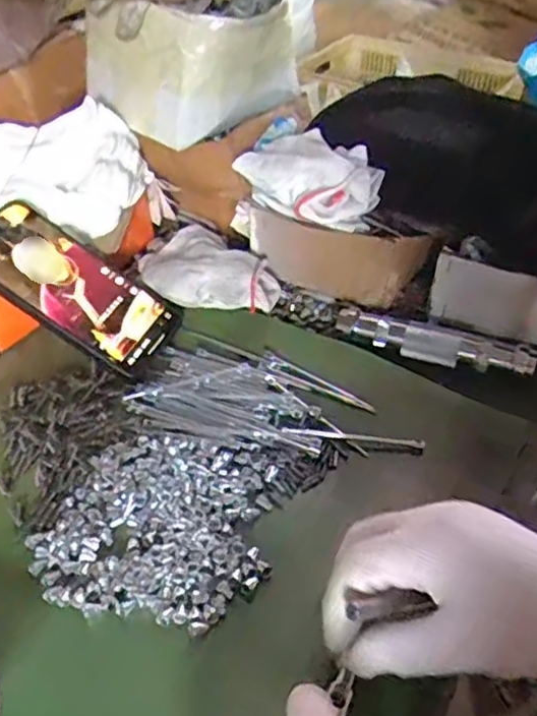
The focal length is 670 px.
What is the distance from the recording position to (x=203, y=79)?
1.585 feet

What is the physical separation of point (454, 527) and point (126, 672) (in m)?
0.175

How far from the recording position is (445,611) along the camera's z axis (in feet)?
0.944

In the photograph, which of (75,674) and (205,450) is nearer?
(75,674)

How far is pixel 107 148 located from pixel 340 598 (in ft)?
1.218

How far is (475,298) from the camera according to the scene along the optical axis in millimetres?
502

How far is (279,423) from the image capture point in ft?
1.431

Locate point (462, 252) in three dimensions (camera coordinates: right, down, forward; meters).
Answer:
(0.138, -0.075, 0.489)

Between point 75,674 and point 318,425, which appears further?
point 318,425

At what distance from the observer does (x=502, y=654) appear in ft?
0.929

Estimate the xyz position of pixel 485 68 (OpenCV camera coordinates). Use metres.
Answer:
(0.421, -0.562, 1.343)

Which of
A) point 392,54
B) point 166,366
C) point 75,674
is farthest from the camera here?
point 392,54

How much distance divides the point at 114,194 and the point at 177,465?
9.06 inches

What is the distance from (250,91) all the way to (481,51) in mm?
1047

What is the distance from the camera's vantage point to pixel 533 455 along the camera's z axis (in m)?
0.450

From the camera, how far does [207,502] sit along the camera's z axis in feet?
1.287

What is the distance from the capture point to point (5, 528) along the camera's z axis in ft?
1.255

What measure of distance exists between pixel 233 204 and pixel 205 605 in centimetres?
33.5

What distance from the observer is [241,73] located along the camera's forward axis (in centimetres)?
50.6

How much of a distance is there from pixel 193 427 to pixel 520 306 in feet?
0.820

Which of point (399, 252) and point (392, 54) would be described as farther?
point (392, 54)

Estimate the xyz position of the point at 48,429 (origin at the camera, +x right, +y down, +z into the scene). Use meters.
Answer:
(-0.143, 0.047, 0.431)

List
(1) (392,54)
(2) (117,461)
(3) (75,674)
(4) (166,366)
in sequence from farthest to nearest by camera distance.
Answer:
(1) (392,54)
(4) (166,366)
(2) (117,461)
(3) (75,674)
